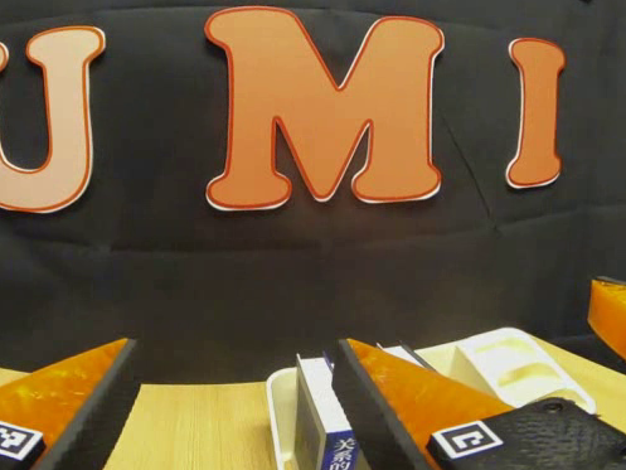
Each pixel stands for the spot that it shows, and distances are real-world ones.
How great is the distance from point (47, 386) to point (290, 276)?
1.779 ft

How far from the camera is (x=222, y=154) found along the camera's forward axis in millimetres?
530

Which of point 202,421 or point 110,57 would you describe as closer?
point 110,57

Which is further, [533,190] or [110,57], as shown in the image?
[533,190]

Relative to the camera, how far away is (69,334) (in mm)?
593

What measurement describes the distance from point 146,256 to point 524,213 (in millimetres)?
666

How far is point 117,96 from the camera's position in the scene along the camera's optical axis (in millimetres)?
470

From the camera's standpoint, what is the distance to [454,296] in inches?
27.99

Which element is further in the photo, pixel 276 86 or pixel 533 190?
pixel 533 190

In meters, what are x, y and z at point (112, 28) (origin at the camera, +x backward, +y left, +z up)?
(-0.433, 0.269, 0.317)

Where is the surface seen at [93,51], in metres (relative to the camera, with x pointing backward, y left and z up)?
(-0.437, 0.296, 0.281)

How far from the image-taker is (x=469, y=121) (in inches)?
23.62

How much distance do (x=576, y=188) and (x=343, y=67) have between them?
581 mm

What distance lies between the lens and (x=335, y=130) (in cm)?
54.8

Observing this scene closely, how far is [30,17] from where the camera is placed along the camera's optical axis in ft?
1.30

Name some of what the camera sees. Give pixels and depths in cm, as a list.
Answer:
- black cloth wall (208,286): 61.2 cm

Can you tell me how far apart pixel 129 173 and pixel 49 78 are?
0.653 feet

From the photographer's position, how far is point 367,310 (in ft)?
2.27
